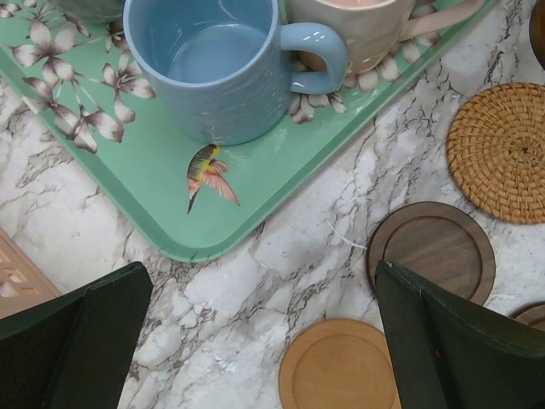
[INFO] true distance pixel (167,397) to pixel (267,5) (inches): 10.7
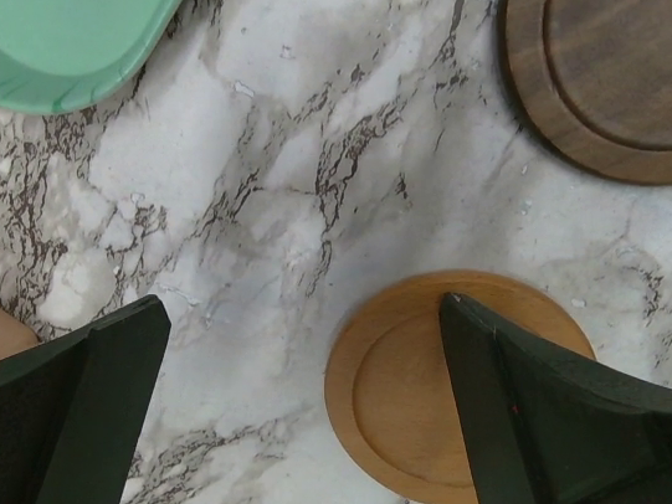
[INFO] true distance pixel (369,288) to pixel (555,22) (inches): 3.7
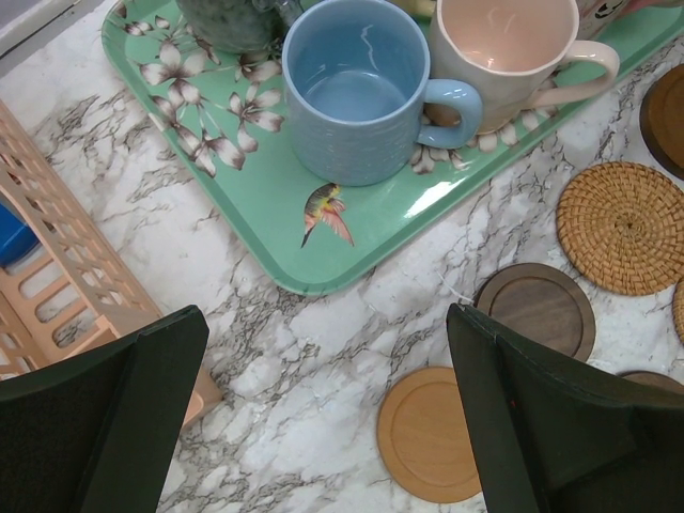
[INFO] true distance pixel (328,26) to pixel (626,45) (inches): 10.5
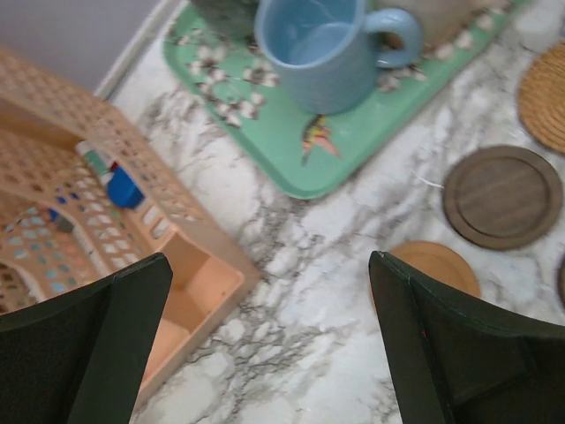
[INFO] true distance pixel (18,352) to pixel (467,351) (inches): 3.5
